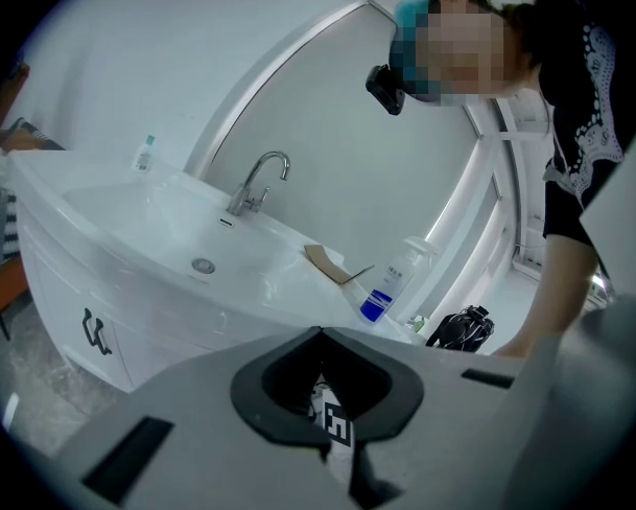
what depth is the surface at (376, 260) at

113.9cm

I'm trying to figure out if the surface at (269, 230) or the surface at (260, 325) is closer to the camera. Which?

The surface at (260, 325)

What is the depth value of the surface at (426, 306)?

160.3cm

For my depth test, please say which of the surface at (350, 303) and the surface at (434, 225) is the farther object.

The surface at (434, 225)

Depth to the surface at (440, 136), please.

86.3cm

